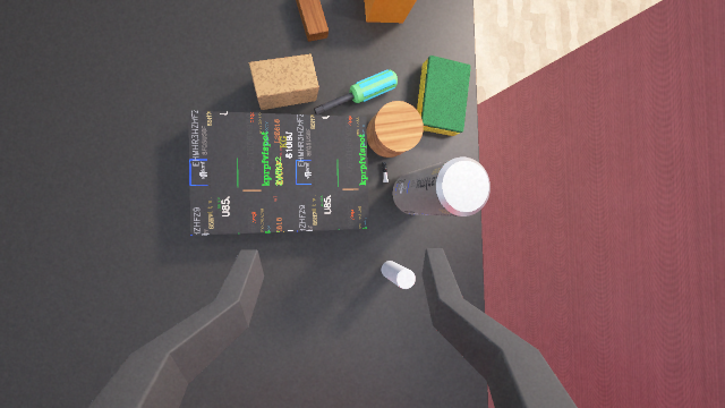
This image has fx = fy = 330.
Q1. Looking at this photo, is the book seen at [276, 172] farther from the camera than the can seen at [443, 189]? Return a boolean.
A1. True

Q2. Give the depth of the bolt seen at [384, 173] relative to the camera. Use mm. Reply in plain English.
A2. Depth: 403 mm.

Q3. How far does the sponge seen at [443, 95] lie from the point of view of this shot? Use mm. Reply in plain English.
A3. It's roughly 403 mm from the lens.

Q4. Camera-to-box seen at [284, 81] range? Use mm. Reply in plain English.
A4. 342 mm.

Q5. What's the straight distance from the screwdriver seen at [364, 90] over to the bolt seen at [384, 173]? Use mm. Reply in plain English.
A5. Around 102 mm.

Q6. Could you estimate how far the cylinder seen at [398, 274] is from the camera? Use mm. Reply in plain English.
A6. Roughly 349 mm from the viewpoint.

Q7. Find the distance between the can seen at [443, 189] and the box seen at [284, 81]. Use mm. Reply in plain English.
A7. My estimate is 200 mm.

